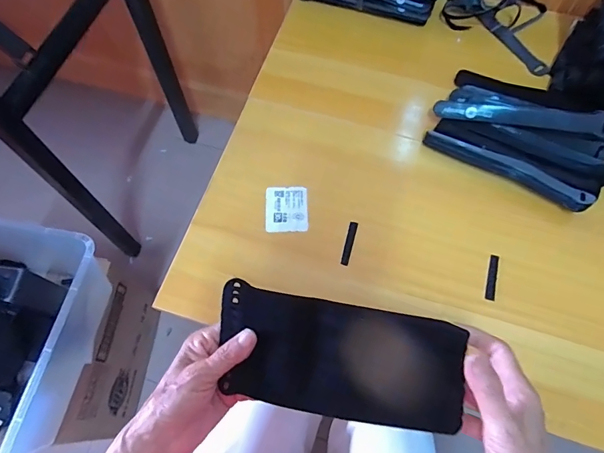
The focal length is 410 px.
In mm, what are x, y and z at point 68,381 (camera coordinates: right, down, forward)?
(-319, 211, 558)

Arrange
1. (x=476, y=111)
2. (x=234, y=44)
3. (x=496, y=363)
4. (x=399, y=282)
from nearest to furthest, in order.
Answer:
(x=496, y=363) → (x=399, y=282) → (x=476, y=111) → (x=234, y=44)

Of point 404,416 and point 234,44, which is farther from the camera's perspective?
point 234,44

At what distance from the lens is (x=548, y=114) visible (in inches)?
19.25

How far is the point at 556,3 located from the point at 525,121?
271 millimetres

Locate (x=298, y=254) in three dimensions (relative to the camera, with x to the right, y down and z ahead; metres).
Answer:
(-0.003, 0.032, 0.466)

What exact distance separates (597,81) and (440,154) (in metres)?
0.201

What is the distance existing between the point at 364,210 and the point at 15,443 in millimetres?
475

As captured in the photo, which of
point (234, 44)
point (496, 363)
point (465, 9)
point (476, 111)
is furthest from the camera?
point (234, 44)

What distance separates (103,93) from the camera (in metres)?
1.013

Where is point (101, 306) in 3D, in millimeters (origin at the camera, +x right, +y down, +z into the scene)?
(-315, 126, 643)

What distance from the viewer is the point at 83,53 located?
1.028 metres

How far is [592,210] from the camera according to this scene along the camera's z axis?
19.06 inches

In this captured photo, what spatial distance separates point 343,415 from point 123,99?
1.036 metres

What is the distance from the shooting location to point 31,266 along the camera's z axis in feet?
2.237

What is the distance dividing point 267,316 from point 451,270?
0.233 metres

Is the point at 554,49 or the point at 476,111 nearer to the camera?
the point at 476,111

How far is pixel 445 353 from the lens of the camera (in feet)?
1.060

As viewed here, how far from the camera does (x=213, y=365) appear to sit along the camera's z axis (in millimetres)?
317

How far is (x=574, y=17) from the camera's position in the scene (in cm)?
61.3

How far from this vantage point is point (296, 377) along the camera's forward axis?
32.1cm

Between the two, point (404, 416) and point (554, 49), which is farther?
point (554, 49)

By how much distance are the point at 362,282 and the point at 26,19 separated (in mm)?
639
